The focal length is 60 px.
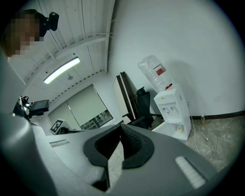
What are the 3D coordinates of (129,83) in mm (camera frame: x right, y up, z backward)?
(253, 416, -1876)

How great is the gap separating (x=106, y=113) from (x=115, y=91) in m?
1.204

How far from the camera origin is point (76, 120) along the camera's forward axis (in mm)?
2222

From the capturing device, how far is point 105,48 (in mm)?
1528

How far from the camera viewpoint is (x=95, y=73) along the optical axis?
2703mm

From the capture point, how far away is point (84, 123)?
2.328 metres

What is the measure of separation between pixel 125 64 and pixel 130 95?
905 mm

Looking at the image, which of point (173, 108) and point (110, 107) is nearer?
point (173, 108)

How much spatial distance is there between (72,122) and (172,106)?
3555mm

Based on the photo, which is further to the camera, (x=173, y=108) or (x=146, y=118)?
(x=146, y=118)

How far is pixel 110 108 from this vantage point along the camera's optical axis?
2.616 metres

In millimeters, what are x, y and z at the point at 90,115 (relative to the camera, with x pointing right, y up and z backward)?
(-1499, -907, -2481)

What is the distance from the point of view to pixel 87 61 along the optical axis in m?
1.765

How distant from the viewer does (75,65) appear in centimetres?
154.2

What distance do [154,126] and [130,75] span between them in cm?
153.2

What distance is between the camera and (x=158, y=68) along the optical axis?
54.5 centimetres

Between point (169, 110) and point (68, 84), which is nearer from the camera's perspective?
point (169, 110)
